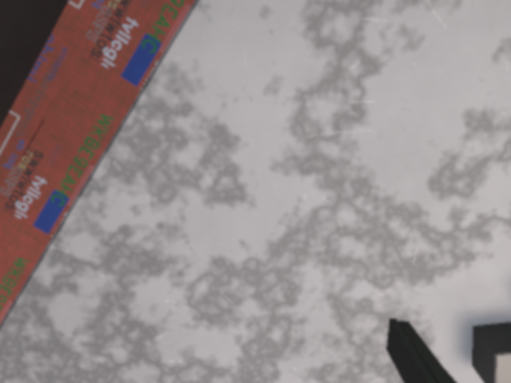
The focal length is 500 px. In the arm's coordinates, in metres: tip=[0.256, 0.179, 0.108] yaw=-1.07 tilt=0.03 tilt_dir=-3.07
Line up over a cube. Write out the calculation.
Cube: pixel (508, 359)
Going straight down, the gripper lands at: (211, 150)
Offset right in the picture ≈ 0.166 m
Offset up in the picture ≈ -0.108 m
Picture right, in the arm's axes = (cos(yaw), sin(yaw)) = (cos(-1.07), sin(-1.07)) = (0.480, -0.877)
Picture up, in the arm's axes = (-sin(yaw), cos(yaw)) = (0.877, 0.480)
Move = offset right × picture right + offset up × picture up = 0.166 × (0.480, -0.877) + (-0.108) × (0.877, 0.480) = (-0.015, -0.197) m
New position = tip + move = (0.256, 0.179) + (-0.015, -0.197) = (0.241, -0.018) m
Distance to move = √((-0.015)² + (-0.197)²) = 0.198 m
Already lined up (within 0.02 m)? 0.198 ≥ 0.02, so no
